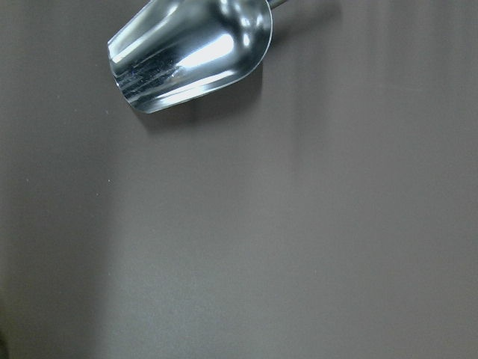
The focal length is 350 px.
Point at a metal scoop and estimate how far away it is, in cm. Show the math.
Pixel: (181, 50)
Opposite edges: (109, 56), (263, 56)
Size in pixels = 263 − 109 = 154 px
Actual size ≈ 13.1 cm
Depth = focal length × actual size ÷ size in pixels = 350 × 13.1 ÷ 154 = 29.8 cm
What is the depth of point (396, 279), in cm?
36.1
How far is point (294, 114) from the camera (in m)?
0.341
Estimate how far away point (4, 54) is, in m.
0.304
